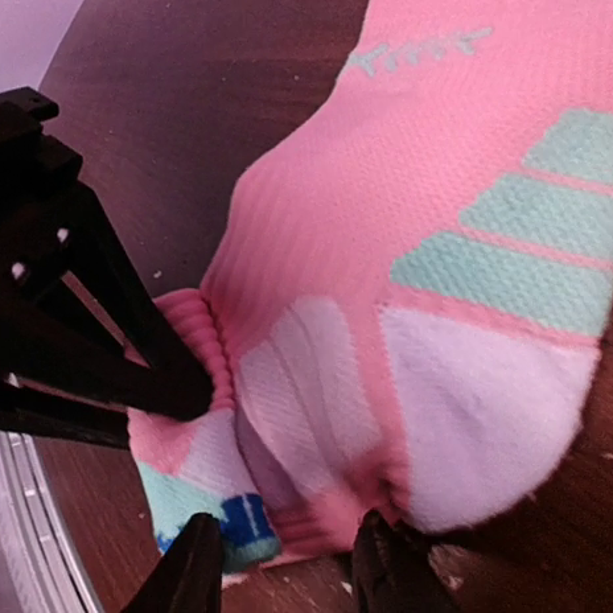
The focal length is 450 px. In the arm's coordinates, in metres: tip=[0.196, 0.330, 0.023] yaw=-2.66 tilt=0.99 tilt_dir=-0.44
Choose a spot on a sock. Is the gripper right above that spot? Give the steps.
Sock: pixel (395, 321)
Where the gripper would land: (306, 528)
Error right in the image ≈ 0.029 m
Error up in the image ≈ 0.046 m
Image right, in the arm's axes = (cos(yaw), sin(yaw)) = (cos(-2.66), sin(-2.66)) = (-0.886, -0.463)
Image up, in the arm's axes = (-sin(yaw), cos(yaw)) = (0.463, -0.886)
Move = error right × image right + error up × image up = 0.029 × (-0.886, -0.463) + 0.046 × (0.463, -0.886) = (-0.004, -0.054) m
New position = tip + move = (0.196, 0.330) + (-0.004, -0.054) = (0.192, 0.276) m
Distance to move = √((-0.004)² + (-0.054)²) = 0.054 m
Lined up (within 0.02 m)? 0.054 ≥ 0.02, so no
